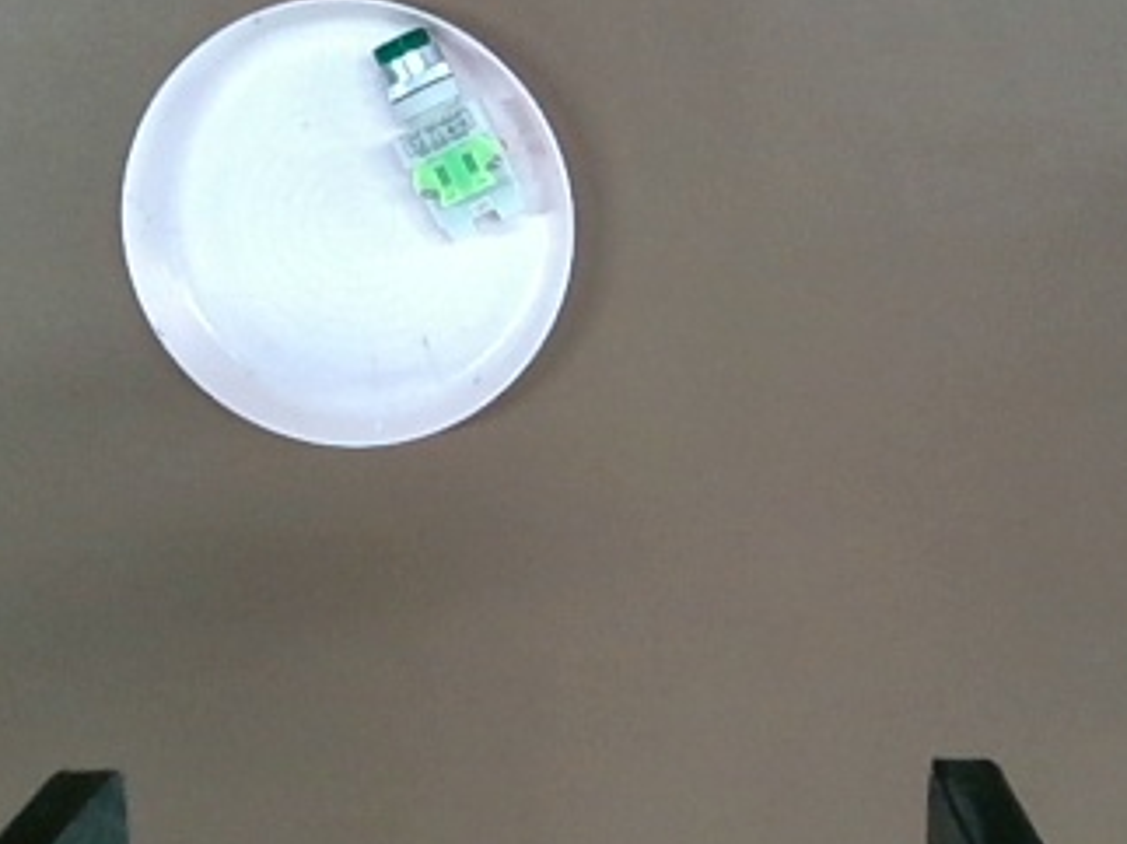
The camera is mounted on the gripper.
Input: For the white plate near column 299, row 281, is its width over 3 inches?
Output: yes
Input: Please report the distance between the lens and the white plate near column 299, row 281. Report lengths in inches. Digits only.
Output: 22.4
